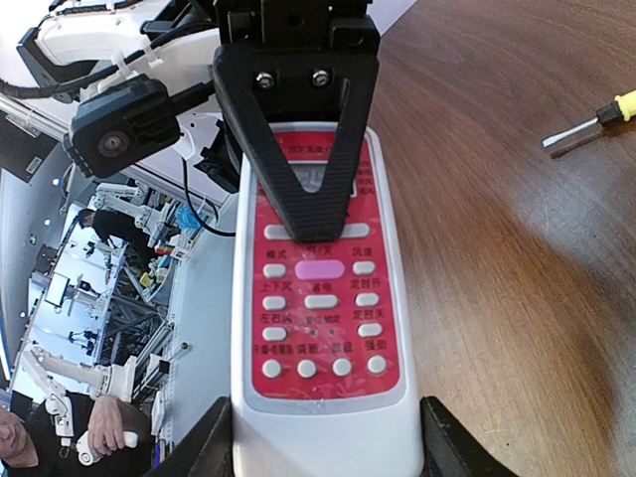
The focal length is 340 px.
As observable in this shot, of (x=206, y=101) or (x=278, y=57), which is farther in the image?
(x=206, y=101)

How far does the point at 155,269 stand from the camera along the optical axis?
1.82m

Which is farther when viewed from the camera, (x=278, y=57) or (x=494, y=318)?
(x=494, y=318)

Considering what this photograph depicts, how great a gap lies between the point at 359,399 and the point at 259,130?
8.8 centimetres

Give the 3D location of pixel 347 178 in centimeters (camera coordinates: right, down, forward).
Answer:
(0.8, -1.8, 10.6)

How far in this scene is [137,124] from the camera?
0.13 metres

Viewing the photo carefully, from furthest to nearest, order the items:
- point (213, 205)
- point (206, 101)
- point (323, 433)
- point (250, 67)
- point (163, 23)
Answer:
point (213, 205) → point (163, 23) → point (206, 101) → point (250, 67) → point (323, 433)

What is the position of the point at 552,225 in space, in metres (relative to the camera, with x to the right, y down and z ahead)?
(0.155, -0.008, 0.192)

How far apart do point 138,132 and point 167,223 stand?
1262 millimetres

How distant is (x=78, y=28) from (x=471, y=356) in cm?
43.1

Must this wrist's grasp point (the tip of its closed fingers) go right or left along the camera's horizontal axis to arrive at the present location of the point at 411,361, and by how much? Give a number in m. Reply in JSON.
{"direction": "right", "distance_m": 0.023}

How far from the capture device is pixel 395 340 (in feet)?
0.29

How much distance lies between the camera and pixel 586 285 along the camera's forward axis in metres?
0.16

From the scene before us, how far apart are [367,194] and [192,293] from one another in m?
0.70

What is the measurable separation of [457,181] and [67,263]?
13.783ft

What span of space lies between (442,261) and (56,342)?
4250mm

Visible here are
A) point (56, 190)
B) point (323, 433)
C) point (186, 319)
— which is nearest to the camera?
point (323, 433)

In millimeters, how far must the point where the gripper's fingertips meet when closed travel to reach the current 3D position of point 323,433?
15

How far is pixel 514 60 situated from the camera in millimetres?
265

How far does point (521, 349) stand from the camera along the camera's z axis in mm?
178

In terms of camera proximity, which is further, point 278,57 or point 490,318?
point 490,318

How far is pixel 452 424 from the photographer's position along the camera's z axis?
0.230ft

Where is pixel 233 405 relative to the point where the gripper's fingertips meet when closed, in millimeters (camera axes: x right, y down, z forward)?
(-26, -8, -10)

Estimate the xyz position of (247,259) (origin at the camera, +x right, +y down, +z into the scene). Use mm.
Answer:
(-22, 7, 99)

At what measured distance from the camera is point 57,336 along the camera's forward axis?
289.8 cm

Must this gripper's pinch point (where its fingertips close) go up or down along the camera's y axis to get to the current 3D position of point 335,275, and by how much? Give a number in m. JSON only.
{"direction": "up", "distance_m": 0.043}

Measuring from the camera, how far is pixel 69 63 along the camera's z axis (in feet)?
0.84
